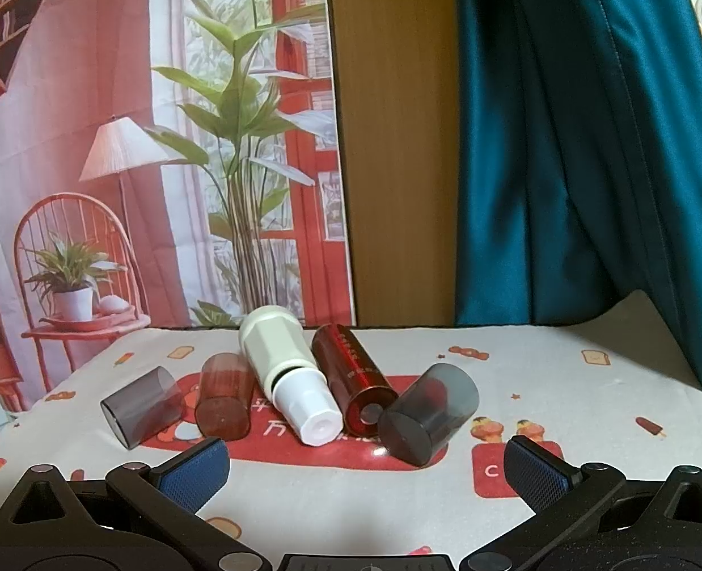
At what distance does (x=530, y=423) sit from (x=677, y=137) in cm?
37.1

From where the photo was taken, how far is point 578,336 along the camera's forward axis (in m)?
0.600

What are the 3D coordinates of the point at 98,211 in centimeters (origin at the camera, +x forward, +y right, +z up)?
(86.8, -59.6, 19.2)

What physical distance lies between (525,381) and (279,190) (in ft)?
2.023

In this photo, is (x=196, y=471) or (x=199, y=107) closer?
(x=196, y=471)

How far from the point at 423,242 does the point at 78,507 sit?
70.9 cm

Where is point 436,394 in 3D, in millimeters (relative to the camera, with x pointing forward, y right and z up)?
(392, 82, -104)

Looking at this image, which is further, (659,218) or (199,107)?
(199,107)

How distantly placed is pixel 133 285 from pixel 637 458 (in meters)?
1.037

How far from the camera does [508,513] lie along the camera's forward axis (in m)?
0.306

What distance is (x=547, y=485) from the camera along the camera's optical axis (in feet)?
0.289

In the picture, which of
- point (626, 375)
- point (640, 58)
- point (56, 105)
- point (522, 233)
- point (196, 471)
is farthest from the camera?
point (56, 105)

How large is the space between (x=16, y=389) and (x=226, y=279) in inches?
33.77

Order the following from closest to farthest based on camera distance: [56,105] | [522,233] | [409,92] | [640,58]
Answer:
[640,58] < [522,233] < [409,92] < [56,105]

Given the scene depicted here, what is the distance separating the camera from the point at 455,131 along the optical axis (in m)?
0.619

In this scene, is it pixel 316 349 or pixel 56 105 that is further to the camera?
pixel 56 105

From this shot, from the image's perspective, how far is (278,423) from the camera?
472 mm

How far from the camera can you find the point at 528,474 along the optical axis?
10.0 centimetres

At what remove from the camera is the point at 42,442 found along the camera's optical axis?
0.435 meters

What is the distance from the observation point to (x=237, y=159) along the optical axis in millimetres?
847

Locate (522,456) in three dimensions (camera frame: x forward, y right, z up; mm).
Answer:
(105, 48, -47)

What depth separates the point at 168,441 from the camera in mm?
444

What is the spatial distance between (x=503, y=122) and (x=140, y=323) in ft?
2.976
